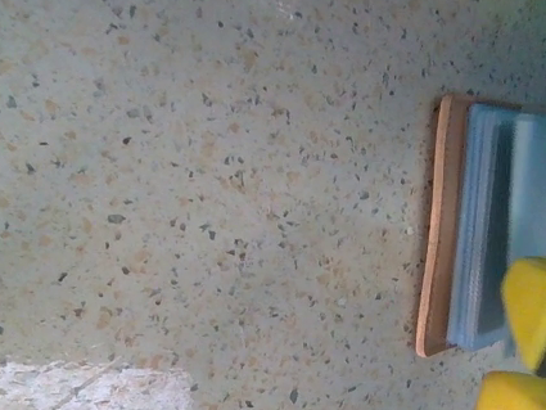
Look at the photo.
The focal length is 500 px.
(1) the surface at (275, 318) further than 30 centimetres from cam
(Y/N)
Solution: N
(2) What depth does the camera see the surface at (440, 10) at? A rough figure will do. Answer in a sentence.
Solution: As far as I can tell, the surface at (440, 10) is 19 centimetres from the camera.
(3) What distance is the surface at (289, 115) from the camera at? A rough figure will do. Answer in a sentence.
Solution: In camera coordinates, the surface at (289, 115) has a depth of 16 centimetres.
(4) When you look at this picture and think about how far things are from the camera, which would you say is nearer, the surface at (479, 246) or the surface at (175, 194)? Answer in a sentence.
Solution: Between the surface at (479, 246) and the surface at (175, 194), the one that comes first in depth is the surface at (175, 194).
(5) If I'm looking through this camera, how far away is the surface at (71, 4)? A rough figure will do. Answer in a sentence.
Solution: Relative to the camera, the surface at (71, 4) sits at a depth of 11 centimetres.
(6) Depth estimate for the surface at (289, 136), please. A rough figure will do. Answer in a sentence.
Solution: Relative to the camera, the surface at (289, 136) sits at a depth of 16 centimetres.
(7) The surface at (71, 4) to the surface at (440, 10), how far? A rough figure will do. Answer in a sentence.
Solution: Going straight from the surface at (71, 4) to the surface at (440, 10) covers 14 centimetres.
